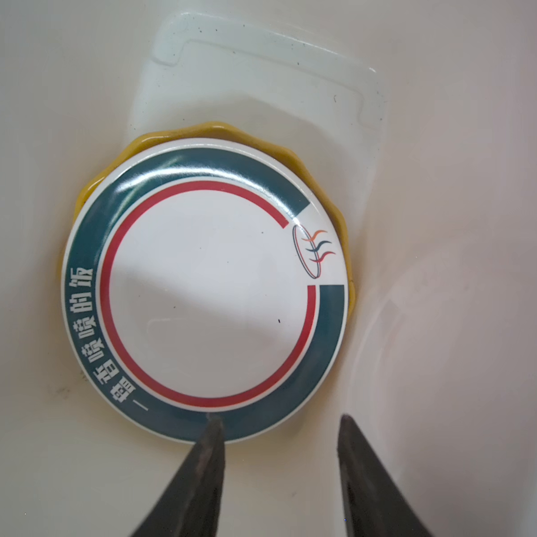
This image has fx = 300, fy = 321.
Query: Sideways move to line up with the round lettered plate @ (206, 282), please. Round it. Answer in a sentence.
Result: The left/right displacement of the round lettered plate relative to the tool tip is 0.05 metres left.
Query: How far into the scene is the round lettered plate, counting from the camera? Round it. Answer in a sentence.
Result: The camera sees the round lettered plate at a depth of 0.20 metres.
